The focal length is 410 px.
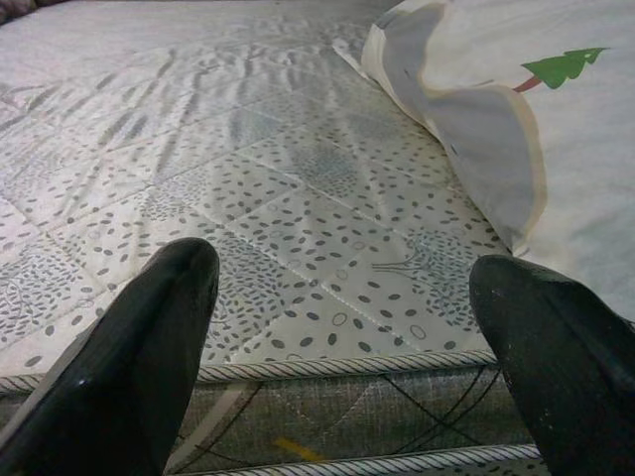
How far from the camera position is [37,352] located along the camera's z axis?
23.9 cm

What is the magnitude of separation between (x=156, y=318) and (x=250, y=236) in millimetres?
263

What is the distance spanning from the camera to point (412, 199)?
1.262ft

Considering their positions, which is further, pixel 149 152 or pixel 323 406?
pixel 149 152

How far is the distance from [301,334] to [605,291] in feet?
0.58

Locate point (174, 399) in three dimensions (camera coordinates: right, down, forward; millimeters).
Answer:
(-28, 31, 76)

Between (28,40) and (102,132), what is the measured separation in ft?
1.90

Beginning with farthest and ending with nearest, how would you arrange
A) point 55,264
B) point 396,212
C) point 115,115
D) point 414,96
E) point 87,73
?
point 87,73
point 115,115
point 414,96
point 396,212
point 55,264

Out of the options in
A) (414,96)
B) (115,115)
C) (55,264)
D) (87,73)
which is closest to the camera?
(55,264)

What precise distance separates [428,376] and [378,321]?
0.148 ft

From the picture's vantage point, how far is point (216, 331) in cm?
25.3

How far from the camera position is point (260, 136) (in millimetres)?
482

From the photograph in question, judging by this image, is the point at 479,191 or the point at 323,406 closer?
the point at 323,406

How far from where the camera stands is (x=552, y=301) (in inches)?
2.85

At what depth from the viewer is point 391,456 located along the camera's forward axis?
0.836 feet

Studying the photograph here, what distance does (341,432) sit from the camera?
24.0cm

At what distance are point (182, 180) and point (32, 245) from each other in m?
0.14

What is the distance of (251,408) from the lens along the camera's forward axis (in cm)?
23.0

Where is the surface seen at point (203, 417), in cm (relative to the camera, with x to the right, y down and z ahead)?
(-6.7, 10.4, 22.8)

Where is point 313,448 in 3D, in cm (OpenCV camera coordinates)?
(-0.5, 12.9, 24.3)

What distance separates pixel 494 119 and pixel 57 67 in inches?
29.13

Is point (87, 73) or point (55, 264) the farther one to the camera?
point (87, 73)

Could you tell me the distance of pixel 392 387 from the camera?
23.6 centimetres
